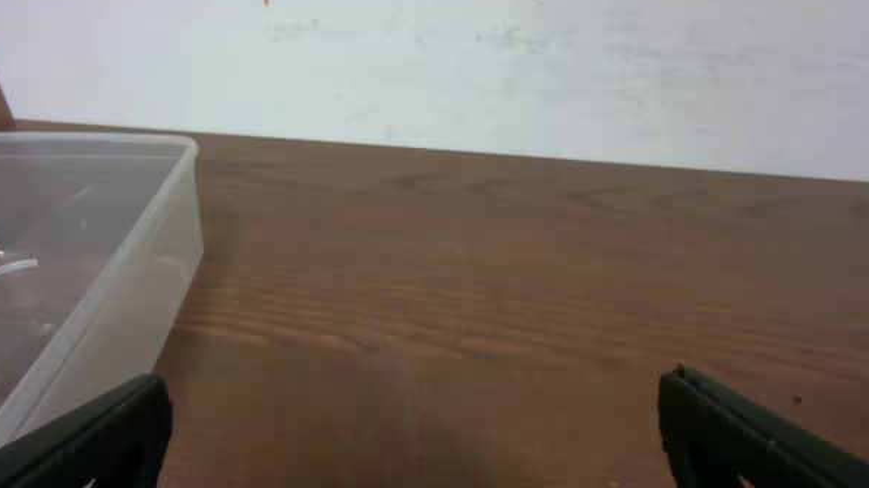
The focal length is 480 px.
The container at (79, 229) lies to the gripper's left.
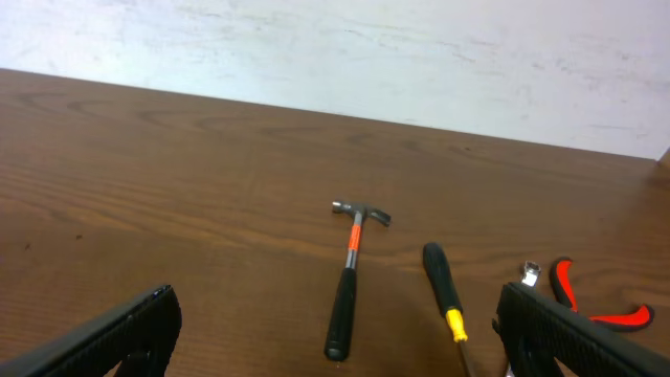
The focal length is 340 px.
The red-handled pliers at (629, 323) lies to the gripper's right.
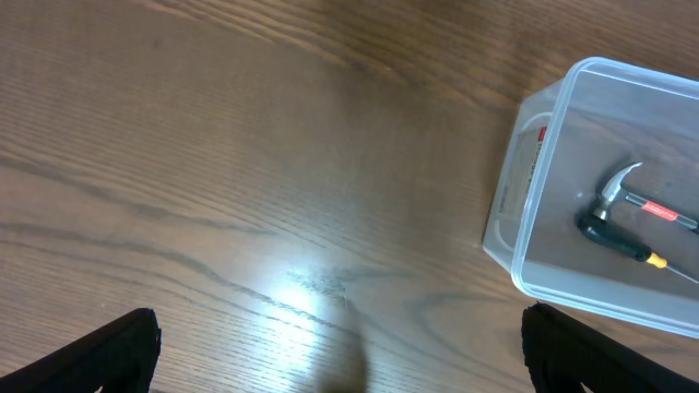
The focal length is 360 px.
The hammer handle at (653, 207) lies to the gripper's right.
